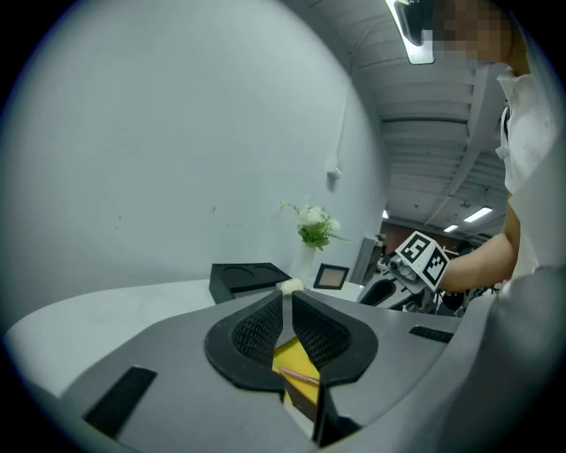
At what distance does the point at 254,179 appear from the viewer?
16.39 inches

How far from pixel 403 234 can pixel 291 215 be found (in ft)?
17.120

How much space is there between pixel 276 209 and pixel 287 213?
0.207 feet

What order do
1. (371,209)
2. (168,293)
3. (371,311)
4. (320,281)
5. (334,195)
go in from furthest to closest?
(371,209) > (334,195) > (320,281) > (168,293) > (371,311)

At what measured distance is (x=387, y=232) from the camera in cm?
419.6

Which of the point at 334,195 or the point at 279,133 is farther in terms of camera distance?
the point at 334,195

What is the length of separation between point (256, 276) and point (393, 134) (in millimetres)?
2095

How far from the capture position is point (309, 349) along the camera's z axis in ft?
0.251

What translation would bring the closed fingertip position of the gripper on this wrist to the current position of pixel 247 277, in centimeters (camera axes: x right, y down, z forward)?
(-10.8, 7.7, 21.1)

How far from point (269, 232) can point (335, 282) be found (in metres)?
0.367

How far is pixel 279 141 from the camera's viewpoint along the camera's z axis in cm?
44.1

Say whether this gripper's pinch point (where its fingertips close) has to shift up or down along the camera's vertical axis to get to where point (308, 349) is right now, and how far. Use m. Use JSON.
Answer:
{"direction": "down", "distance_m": 0.039}

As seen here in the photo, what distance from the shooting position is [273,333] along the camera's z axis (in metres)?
0.085

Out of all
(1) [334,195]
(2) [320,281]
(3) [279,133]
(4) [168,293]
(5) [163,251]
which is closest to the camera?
(4) [168,293]

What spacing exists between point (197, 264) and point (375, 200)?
1808mm

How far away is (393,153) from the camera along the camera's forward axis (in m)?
1.734

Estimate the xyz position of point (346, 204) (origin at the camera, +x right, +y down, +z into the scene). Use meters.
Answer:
(0.425, -0.154, 0.899)

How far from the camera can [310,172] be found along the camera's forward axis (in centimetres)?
58.5

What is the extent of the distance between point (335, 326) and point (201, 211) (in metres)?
0.390

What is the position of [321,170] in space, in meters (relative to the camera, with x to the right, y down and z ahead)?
(0.176, -0.282, 0.632)

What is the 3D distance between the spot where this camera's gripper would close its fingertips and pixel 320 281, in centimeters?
47.2

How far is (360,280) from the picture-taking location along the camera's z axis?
1.351 m

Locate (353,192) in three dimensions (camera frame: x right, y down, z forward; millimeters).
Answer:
(507, -258, 939)

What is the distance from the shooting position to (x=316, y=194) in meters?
0.643

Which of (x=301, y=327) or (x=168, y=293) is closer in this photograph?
(x=301, y=327)

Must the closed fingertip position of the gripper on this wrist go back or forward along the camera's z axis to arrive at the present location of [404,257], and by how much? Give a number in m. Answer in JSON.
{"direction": "forward", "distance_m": 0.090}

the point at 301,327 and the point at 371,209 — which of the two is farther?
the point at 371,209
